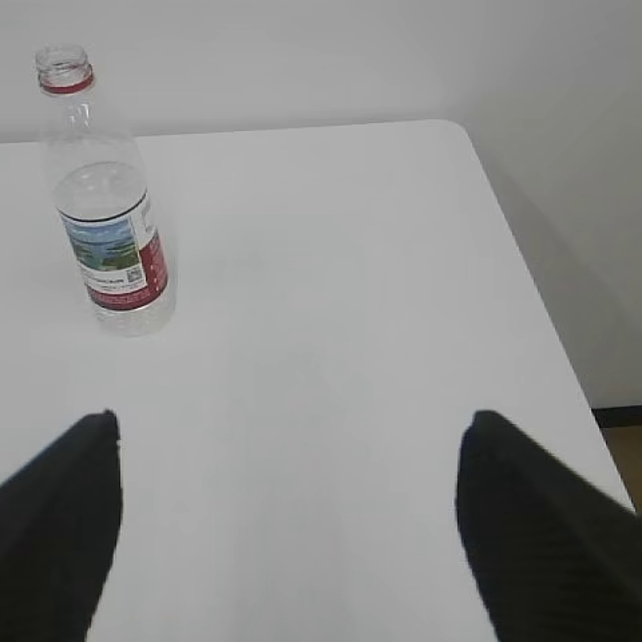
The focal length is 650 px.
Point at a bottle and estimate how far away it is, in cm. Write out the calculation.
Location: (92, 161)
Edges: (55, 202), (144, 175)
Size in pixels = sqrt((144 - 55)^2 + (202 - 175)^2) = 93 px
True size ≈ 5.9 cm
Distance = focal length * true size / size in pixels = 650 * 5.9 / 93 = 41.2 cm
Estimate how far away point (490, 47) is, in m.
0.655
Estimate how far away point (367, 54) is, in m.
0.658
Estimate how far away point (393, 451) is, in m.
0.449
